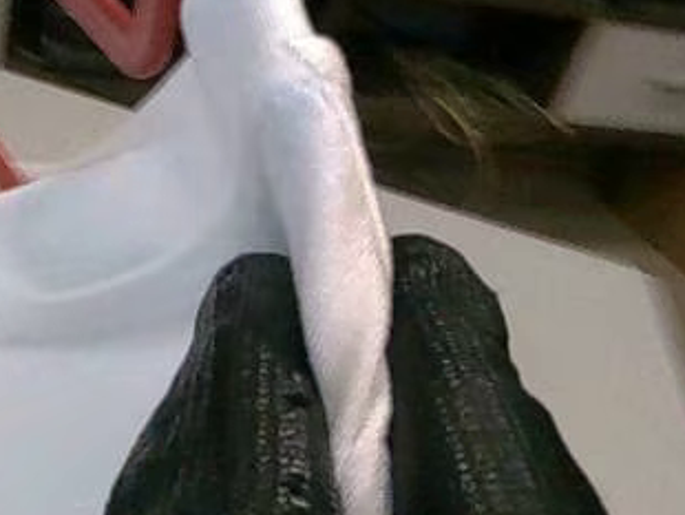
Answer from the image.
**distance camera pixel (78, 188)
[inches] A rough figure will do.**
5 inches

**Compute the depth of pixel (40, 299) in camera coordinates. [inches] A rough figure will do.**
5 inches

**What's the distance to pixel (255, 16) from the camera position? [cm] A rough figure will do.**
8 centimetres

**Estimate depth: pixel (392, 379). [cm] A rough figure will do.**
7 centimetres

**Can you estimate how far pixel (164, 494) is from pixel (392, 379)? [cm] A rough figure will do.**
2 centimetres

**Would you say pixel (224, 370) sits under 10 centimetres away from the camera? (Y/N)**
Y

